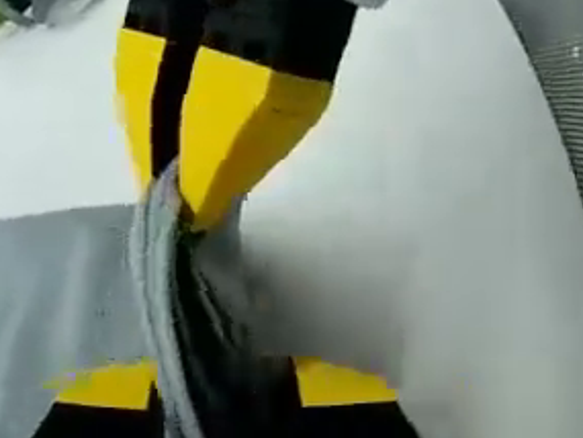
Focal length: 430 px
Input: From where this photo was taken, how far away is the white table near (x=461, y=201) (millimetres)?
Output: 182 millimetres
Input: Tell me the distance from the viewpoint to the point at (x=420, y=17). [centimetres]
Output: 26.6 centimetres
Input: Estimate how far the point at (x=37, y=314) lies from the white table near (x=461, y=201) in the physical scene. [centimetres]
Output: 21.7 centimetres
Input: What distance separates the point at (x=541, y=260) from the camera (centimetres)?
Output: 15.7 centimetres
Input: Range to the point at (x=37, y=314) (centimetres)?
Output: 19.8 centimetres
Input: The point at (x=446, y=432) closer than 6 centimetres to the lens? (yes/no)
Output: no
